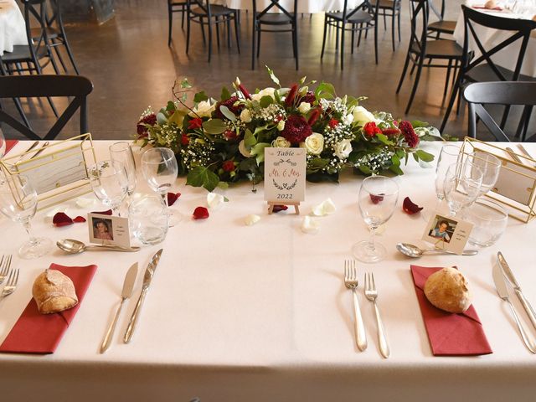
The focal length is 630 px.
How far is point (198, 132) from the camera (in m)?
1.499
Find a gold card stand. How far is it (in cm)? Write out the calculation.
Pixel: (509, 178)
Endpoints: (474, 138), (535, 216)
Size in pixels = √((535 − 474)² + (216 − 138)²) = 99 px
Real size ≈ 21.1 cm
Distance from the camera = focal length × real size / size in pixels = 630 × 21.1 / 99 = 134.3 cm
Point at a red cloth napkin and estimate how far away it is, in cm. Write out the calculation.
Pixel: (449, 324)
Endpoints: (411, 265), (475, 355)
Size in pixels = √((475 − 411)² + (355 − 265)²) = 110 px
Real size ≈ 18.7 cm
Distance from the camera = focal length × real size / size in pixels = 630 × 18.7 / 110 = 107.1 cm
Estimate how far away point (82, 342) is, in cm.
107.0
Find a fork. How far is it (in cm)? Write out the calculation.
Pixel: (356, 303)
Endpoints: (347, 260), (363, 350)
Size in pixels = √((363 − 347)² + (350 − 260)²) = 91 px
Real size ≈ 16.9 cm
Distance from the camera = focal length × real size / size in pixels = 630 × 16.9 / 91 = 117.0 cm
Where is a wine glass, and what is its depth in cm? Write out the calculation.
Pixel: (375, 214)
Endpoints: (367, 261), (382, 176)
Size in pixels = √((382 − 367)² + (261 − 176)²) = 86 px
Real size ≈ 16.6 cm
Distance from the camera = focal length × real size / size in pixels = 630 × 16.6 / 86 = 121.6 cm
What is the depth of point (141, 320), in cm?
110.7
